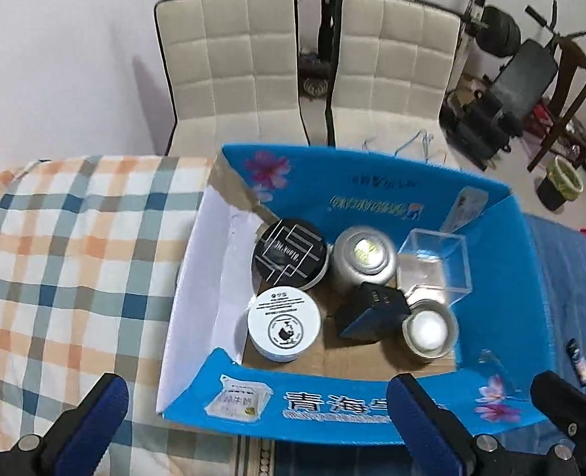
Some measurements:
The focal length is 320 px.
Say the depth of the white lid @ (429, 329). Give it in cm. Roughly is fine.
Approximately 30 centimetres
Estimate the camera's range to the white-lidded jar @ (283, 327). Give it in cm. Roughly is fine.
Approximately 28 centimetres
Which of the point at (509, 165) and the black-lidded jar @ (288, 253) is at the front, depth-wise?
The black-lidded jar @ (288, 253)
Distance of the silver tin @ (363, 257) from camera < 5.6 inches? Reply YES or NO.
NO
